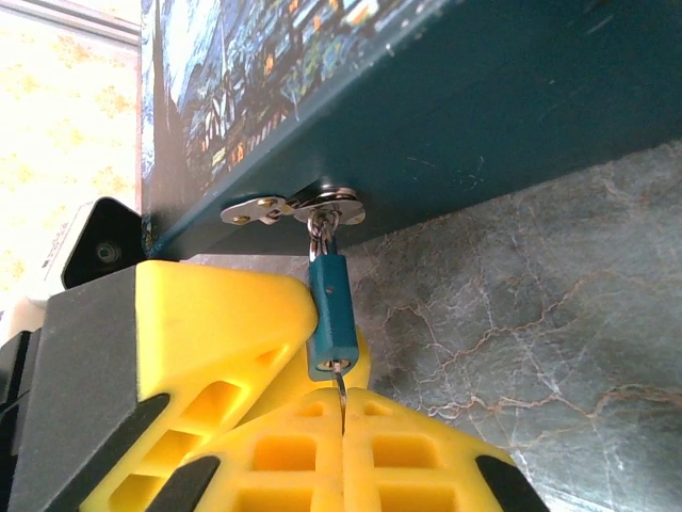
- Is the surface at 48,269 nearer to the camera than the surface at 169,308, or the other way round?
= surface at 169,308
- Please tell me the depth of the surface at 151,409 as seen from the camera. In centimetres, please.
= 7.4
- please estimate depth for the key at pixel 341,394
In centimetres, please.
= 8.7
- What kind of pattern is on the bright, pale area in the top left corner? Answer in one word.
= Floral
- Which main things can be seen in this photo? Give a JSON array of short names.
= ["box", "metal hasp", "padlock", "key", "gripper fingers"]
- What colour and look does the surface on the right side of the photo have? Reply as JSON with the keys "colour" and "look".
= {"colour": "grey", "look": "marble-like with veins"}
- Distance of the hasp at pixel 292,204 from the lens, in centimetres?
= 10.1
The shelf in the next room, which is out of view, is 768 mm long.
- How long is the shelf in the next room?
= The shelf in the next room is 768 mm long.
